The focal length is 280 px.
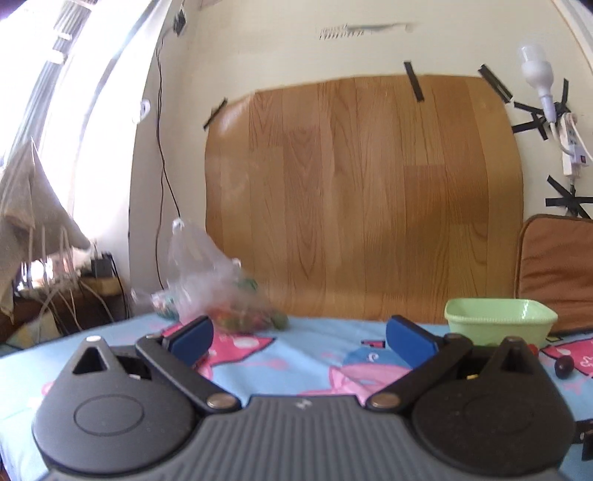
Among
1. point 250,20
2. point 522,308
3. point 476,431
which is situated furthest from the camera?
point 250,20

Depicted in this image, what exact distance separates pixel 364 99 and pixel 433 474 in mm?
666

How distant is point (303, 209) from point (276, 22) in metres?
0.617

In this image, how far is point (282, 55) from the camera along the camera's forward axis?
625 mm

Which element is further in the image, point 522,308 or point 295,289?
point 295,289

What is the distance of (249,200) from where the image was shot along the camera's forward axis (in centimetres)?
67.1

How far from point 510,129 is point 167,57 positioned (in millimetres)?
1002

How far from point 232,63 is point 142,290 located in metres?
0.718

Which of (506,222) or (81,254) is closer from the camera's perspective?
(506,222)

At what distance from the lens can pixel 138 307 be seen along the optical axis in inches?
21.67

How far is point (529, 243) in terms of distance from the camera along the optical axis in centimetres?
44.6

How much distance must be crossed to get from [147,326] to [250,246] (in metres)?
0.325

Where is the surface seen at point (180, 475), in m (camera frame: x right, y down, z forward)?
(-0.022, 0.040, 0.034)

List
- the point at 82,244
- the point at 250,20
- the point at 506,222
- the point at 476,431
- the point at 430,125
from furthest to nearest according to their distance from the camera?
the point at 250,20, the point at 82,244, the point at 430,125, the point at 506,222, the point at 476,431

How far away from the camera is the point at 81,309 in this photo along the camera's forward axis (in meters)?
0.509

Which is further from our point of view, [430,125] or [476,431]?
[430,125]

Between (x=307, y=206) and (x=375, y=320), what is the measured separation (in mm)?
294

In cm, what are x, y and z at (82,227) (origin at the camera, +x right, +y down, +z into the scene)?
(-75.2, -9.3, 72.1)

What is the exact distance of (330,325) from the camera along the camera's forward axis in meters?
0.504

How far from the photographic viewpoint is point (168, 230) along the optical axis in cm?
75.0

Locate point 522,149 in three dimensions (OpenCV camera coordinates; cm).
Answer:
(49.6, -23.8, 44.5)

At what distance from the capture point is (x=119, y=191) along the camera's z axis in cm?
63.8

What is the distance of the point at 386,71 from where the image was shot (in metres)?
0.541
